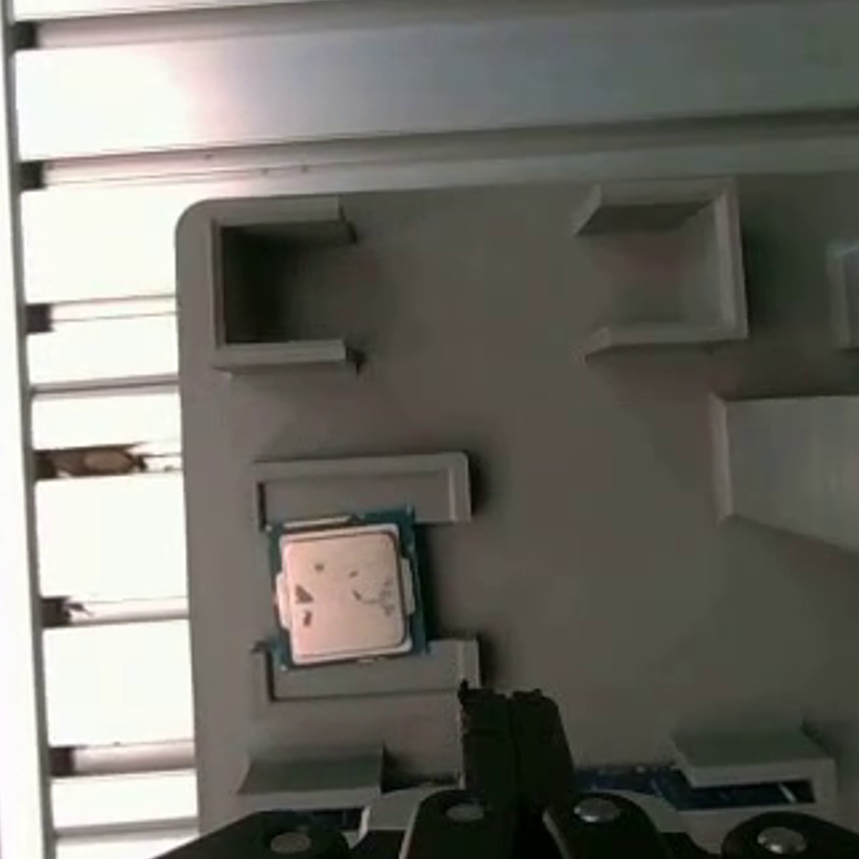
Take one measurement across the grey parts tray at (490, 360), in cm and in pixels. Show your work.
Real span ≈ 15.3 cm
Opposite edges: (582, 186), (607, 763)
Span in the image = sqrt((607 - 582)^2 + (763 - 186)^2) = 578 px
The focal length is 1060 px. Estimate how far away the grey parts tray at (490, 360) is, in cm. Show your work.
Depth = focal length * real span / span in the image = 1060 * 15.3 / 578 = 28.1 cm
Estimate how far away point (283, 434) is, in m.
0.28
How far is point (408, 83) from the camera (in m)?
0.29
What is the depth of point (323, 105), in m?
0.29
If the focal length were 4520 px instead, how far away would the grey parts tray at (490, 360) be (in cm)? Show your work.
Depth = focal length * real span / span in the image = 4520 * 15.3 / 578 = 119.6 cm
